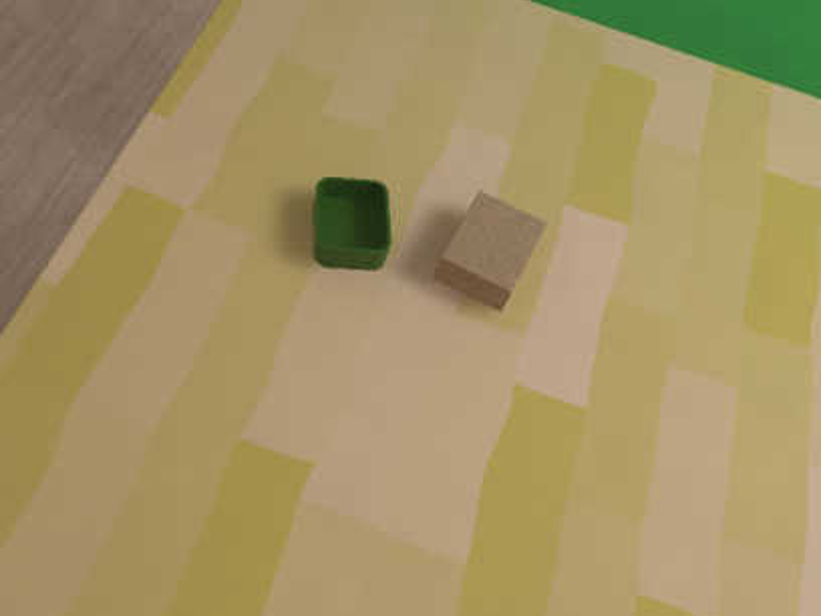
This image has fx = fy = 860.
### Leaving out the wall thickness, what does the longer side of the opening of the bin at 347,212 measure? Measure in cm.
Approximately 6.8 cm

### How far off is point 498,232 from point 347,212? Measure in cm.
Approximately 12.5 cm

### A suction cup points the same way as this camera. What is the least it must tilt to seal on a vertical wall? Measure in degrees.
Approximately 55°

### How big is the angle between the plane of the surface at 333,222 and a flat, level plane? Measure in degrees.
Approximately 0°

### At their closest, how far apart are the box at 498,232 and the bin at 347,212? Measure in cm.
Approximately 4.0 cm

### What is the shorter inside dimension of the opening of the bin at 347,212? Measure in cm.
Approximately 5.4 cm

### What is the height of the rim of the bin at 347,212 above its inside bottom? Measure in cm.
Approximately 2.1 cm

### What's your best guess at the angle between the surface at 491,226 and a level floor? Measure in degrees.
Approximately 0°

